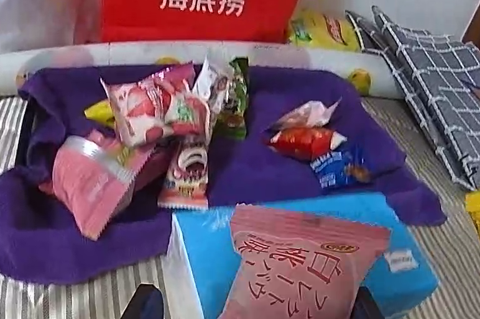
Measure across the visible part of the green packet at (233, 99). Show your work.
True size ≈ 7.7 cm
Endpoints: (231, 137), (236, 58)
Apparent size = sqrt((236 - 231)^2 + (137 - 58)^2) = 79 px
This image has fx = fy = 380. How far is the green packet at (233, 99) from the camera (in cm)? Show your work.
Distance = focal length * true size / apparent size = 380 * 7.7 / 79 = 37.0 cm
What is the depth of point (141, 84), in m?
0.248
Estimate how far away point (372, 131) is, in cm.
37.0
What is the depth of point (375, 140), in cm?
36.3
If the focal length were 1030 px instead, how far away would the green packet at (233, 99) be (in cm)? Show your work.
Distance = focal length * true size / apparent size = 1030 * 7.7 / 79 = 100.4 cm
